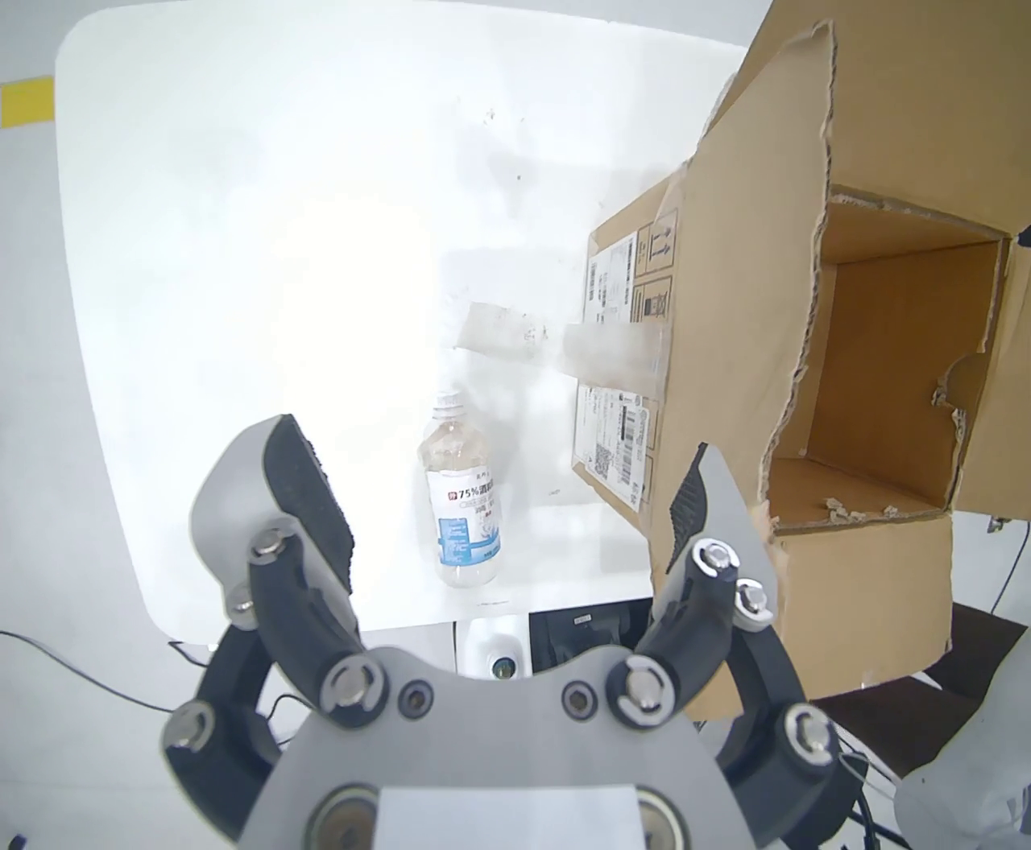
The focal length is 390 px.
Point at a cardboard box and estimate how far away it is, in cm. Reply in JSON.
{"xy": [850, 305], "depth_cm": 39.9}
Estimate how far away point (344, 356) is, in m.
0.353
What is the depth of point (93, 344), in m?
0.313
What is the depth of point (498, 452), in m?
0.398
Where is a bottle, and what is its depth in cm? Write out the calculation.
Pixel: (456, 461)
Edges: (444, 392), (475, 585)
Apparent size = sqrt((475 - 444)**2 + (585 - 392)**2) = 195 px
True size ~ 17.9 cm
Depth = focal length * true size / apparent size = 390 * 17.9 / 195 = 35.8 cm
